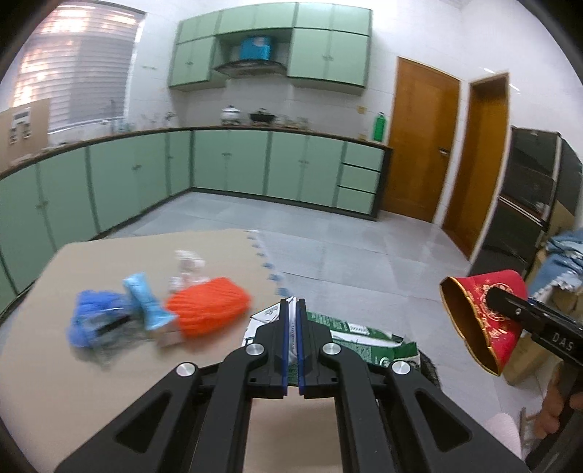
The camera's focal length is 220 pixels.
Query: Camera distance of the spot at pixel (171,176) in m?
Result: Approximately 1.97 metres.
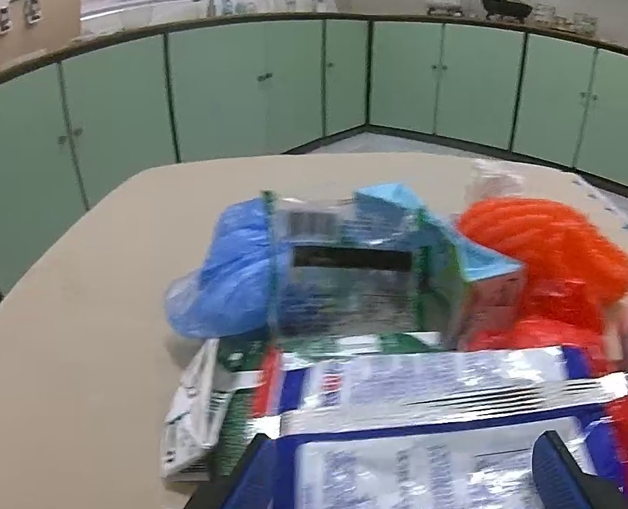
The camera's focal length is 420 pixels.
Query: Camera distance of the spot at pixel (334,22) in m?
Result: Approximately 2.02 metres.
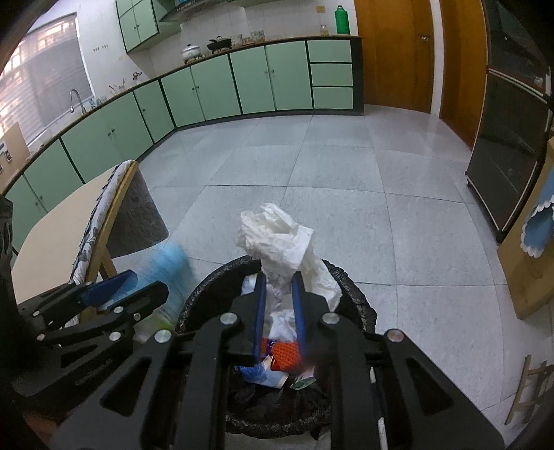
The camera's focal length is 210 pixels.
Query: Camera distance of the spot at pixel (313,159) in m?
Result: Approximately 1.19 metres.
